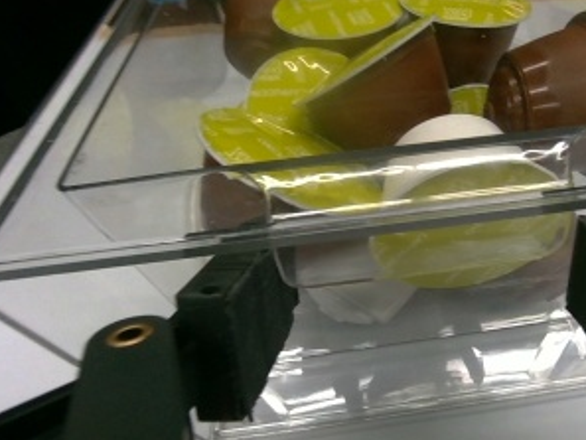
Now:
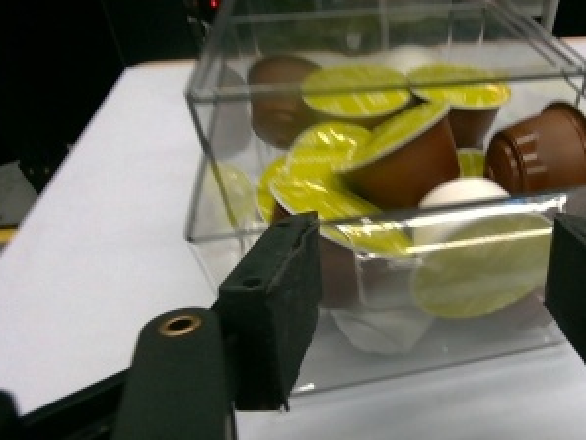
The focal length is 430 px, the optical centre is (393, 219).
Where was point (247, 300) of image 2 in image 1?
on the gripper
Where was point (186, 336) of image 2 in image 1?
on the gripper
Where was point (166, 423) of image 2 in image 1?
on the gripper
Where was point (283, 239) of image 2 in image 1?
on the gripper
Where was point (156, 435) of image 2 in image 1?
on the gripper
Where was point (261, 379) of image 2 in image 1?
on the gripper
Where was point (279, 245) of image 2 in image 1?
on the gripper
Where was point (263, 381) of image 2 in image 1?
on the gripper
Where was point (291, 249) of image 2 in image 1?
on the gripper
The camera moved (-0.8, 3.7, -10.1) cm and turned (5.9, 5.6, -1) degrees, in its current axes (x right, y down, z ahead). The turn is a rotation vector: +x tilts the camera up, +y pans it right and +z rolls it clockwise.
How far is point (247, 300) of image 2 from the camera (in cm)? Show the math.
Same point in image 1: it moves with the camera, so can't triangulate
Depth by eye ≈ 7.4 cm
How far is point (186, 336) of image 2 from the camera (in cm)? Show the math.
Same point in image 1: it moves with the camera, so can't triangulate
Depth by eye ≈ 6.7 cm
